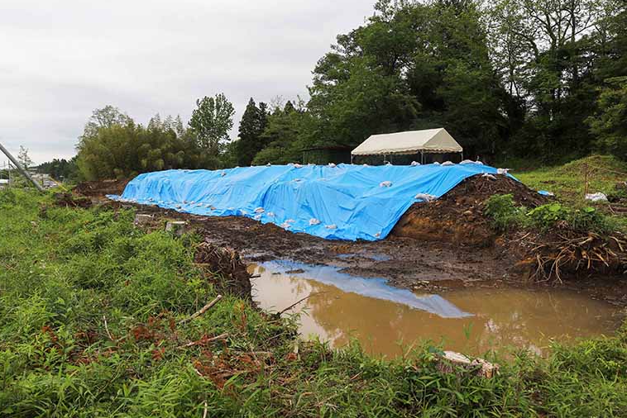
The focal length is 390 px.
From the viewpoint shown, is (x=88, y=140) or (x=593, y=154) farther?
(x=88, y=140)

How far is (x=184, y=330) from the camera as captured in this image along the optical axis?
2462mm

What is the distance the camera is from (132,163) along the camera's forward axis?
22989 mm

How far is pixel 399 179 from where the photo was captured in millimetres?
8362

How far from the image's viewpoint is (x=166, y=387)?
174 cm

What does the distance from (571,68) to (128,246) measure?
22067 mm

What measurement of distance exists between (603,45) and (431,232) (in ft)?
58.8

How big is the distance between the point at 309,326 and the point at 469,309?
1.67 m

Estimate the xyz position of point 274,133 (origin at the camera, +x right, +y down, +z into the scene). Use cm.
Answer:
(-287, -556, 2838)

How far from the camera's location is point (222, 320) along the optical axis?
2.69 metres

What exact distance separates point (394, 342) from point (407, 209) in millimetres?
4275

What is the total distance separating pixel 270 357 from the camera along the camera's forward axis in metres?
2.30

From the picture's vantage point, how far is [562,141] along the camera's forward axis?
1904 cm

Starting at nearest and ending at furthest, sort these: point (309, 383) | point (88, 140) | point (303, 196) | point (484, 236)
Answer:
1. point (309, 383)
2. point (484, 236)
3. point (303, 196)
4. point (88, 140)

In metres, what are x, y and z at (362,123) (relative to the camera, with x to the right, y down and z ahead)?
(2.67, -4.65, 20.91)

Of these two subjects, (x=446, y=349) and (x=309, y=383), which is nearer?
(x=309, y=383)

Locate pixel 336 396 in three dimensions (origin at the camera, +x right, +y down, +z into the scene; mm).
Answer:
(111, 905, 1888)

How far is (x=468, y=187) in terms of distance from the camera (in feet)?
24.0

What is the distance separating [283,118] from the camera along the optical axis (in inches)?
1082

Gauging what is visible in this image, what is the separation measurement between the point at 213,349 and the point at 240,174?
1096cm

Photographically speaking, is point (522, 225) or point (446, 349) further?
point (522, 225)

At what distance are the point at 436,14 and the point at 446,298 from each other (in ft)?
71.6

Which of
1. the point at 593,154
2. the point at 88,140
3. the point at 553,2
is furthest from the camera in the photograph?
the point at 88,140
